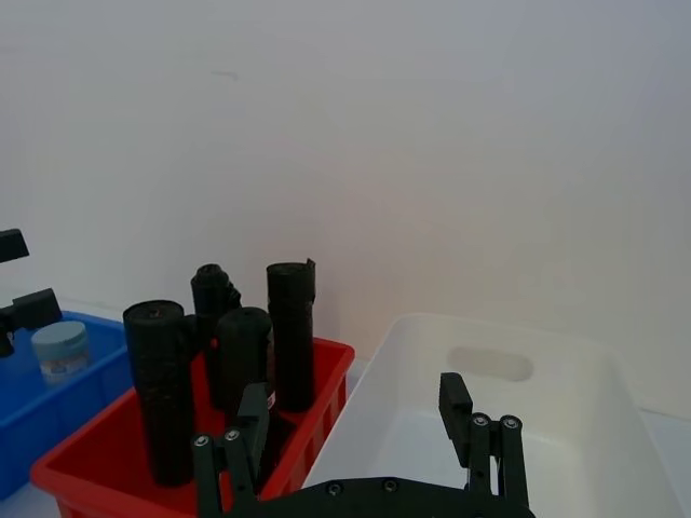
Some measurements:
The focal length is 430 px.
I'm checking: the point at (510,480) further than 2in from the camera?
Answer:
Yes.
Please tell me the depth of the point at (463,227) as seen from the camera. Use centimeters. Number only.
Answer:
46.4
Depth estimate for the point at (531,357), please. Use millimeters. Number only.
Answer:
413
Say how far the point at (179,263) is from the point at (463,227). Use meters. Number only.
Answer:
0.398
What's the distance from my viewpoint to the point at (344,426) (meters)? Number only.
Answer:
0.303
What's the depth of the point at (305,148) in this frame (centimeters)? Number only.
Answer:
49.5
